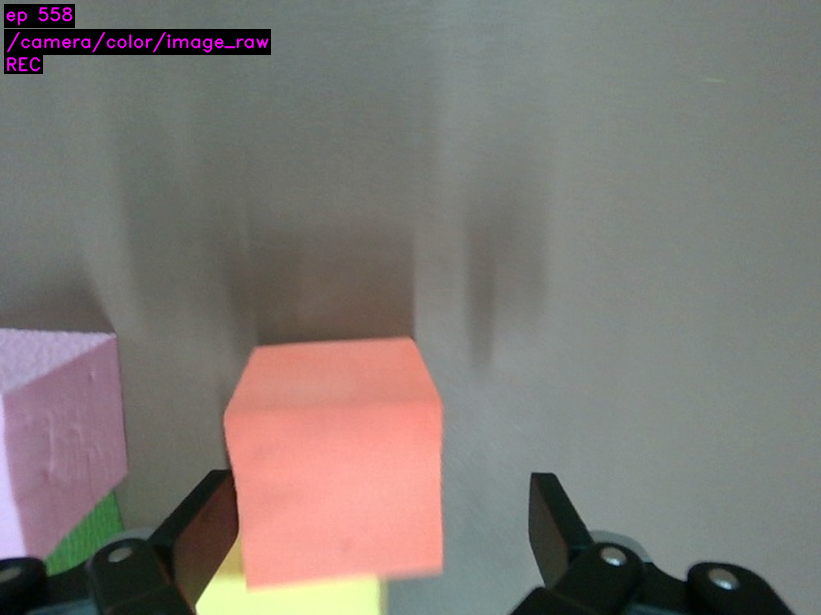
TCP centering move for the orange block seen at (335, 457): 1.2 centimetres to the left / 2.3 centimetres up.
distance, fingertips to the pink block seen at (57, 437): 11.2 centimetres.
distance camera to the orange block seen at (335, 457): 14.0 centimetres.
